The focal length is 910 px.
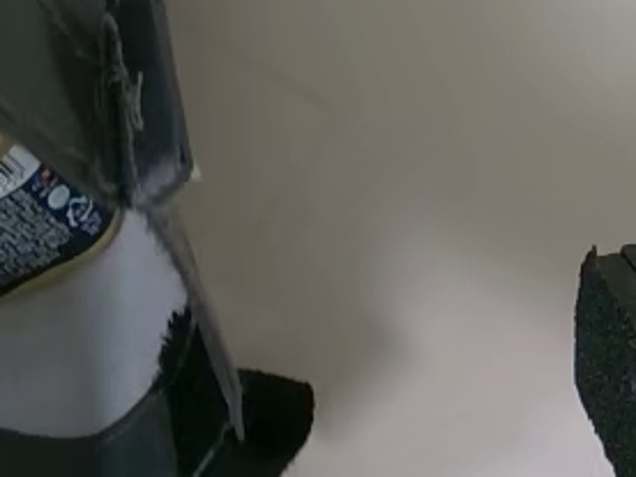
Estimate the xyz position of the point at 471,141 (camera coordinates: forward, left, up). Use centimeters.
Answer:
(21.4, -3.6, 2.3)

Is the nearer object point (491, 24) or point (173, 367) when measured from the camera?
point (173, 367)

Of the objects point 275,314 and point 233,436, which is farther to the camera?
point 275,314

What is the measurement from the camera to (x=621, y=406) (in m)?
0.101

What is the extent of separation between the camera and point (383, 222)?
0.217 m

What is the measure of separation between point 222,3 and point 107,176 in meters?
0.157

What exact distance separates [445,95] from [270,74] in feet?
0.163

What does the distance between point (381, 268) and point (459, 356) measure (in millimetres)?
28

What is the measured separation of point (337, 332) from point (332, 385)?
0.012 m

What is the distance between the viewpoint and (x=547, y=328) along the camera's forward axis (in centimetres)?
19.5

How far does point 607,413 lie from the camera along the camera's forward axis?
10.7 cm

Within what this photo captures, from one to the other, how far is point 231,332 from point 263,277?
0.052 ft

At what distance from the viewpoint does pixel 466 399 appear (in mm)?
198

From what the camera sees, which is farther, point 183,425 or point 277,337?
point 277,337

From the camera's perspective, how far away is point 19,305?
0.230 metres

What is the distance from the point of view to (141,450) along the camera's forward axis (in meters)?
0.195

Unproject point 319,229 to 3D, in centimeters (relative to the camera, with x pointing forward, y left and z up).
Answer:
(22.3, 0.0, 0.2)

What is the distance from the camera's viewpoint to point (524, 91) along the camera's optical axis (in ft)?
0.695

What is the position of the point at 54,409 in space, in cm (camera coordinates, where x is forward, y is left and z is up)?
(21.2, 6.1, -3.9)

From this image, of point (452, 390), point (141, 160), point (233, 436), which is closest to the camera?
point (141, 160)

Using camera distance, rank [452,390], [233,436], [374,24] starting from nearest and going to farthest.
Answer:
1. [233,436]
2. [452,390]
3. [374,24]

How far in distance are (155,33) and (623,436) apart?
7.7 centimetres

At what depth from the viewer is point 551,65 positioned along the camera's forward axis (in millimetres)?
211
